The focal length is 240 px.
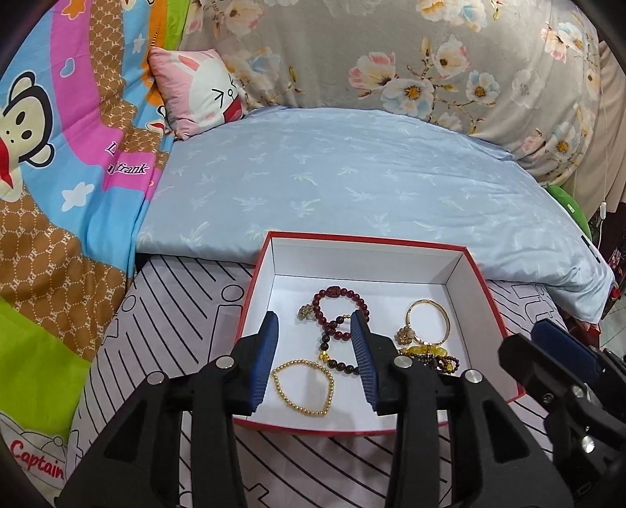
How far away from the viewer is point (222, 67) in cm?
64.0

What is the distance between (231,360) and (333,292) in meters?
0.192

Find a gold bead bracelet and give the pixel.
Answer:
[303, 387]

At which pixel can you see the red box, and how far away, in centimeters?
(495, 313), 17.6 centimeters

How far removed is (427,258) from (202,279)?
26.5 cm

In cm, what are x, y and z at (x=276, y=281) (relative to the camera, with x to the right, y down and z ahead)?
(-4.2, 3.2, 27.6)

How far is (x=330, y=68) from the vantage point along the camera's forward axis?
0.711m

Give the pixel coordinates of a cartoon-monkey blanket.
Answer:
[59, 156]

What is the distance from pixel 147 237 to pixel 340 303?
26.6cm

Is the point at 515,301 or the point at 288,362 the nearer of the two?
the point at 288,362

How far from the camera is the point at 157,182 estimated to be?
0.370 m

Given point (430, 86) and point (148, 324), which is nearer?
point (148, 324)

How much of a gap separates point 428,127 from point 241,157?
2.493 ft

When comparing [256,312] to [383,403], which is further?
[256,312]

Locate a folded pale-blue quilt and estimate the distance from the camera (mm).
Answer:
(352, 188), 384 mm

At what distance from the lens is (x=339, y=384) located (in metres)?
0.191

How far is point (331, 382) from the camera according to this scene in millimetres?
192

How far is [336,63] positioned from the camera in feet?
2.270

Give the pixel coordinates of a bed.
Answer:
(274, 461)

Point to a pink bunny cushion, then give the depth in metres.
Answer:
[200, 90], 0.556 metres

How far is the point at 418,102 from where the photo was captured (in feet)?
2.541

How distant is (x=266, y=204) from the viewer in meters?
0.328

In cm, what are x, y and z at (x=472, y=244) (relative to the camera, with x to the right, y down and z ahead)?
(22.9, -1.3, 29.1)
